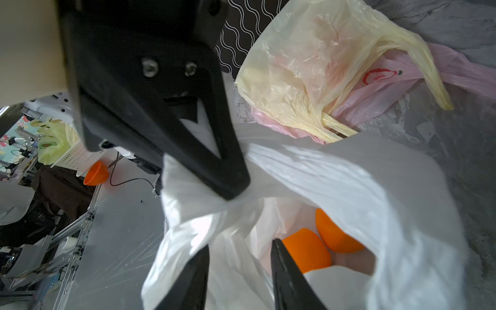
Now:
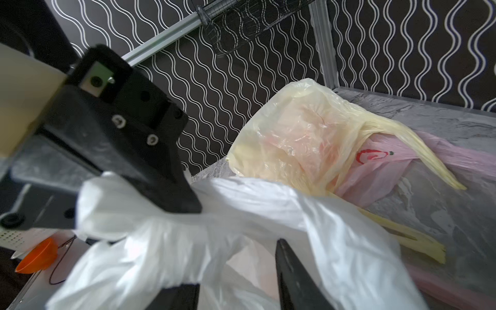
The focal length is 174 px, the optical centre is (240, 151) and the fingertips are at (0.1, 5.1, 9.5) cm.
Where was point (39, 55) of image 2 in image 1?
out of view
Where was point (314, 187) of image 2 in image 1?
[313, 110]
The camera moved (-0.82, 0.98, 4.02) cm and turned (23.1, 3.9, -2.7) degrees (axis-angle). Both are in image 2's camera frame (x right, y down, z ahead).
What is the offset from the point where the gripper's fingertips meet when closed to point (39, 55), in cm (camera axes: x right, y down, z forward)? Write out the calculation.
Same point in image 1: out of view, so can't triangulate
Depth by eye ≈ 11.9 cm
Right of the camera ≈ -13.8 cm
Down from the camera ≈ -6.2 cm
From the fingertips = (right, down, depth) - fingertips = (-13.8, -6.2, 11.9) - (0.1, 5.1, 9.5) = (-13.9, -11.3, 2.4) cm
Between the fingers? no
